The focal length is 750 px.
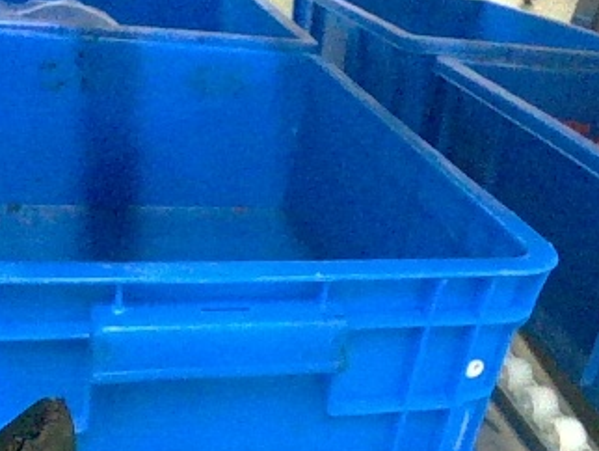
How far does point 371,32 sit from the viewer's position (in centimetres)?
86.3

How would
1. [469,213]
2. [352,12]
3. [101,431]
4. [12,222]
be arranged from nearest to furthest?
1. [101,431]
2. [469,213]
3. [12,222]
4. [352,12]

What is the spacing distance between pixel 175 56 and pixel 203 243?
166mm

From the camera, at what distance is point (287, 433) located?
346mm

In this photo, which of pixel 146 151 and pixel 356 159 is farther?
pixel 146 151

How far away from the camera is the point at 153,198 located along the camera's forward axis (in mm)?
714

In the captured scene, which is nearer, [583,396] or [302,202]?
[583,396]

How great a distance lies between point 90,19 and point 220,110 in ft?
0.748

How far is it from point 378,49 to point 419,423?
564mm

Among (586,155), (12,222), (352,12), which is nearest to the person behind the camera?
(586,155)

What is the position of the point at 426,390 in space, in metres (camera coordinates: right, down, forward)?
(0.061, 0.080, 0.355)

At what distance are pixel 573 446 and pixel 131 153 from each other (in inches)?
17.63

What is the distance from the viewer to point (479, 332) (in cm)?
34.7

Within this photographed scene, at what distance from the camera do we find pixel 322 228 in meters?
0.642

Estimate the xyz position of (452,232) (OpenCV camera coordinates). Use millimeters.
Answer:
(87, 4, 424)

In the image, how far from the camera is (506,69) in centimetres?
80.2

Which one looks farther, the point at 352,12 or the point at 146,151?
the point at 352,12

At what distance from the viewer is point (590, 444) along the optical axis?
0.514 metres

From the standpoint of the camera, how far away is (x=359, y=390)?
343 millimetres

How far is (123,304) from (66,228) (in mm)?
403

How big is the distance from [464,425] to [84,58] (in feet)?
1.485

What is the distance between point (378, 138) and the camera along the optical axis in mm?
535

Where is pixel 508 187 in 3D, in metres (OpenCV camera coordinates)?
(0.182, -0.033, 0.655)
